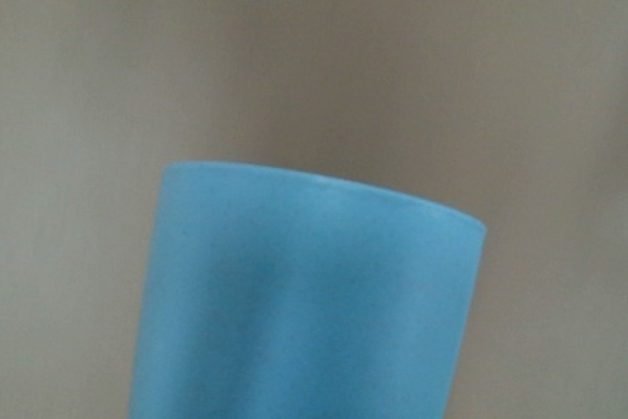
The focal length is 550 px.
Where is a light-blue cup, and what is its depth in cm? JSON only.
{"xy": [306, 302], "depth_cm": 9.8}
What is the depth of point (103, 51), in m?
0.409
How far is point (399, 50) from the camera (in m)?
0.478
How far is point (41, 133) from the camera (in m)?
0.399
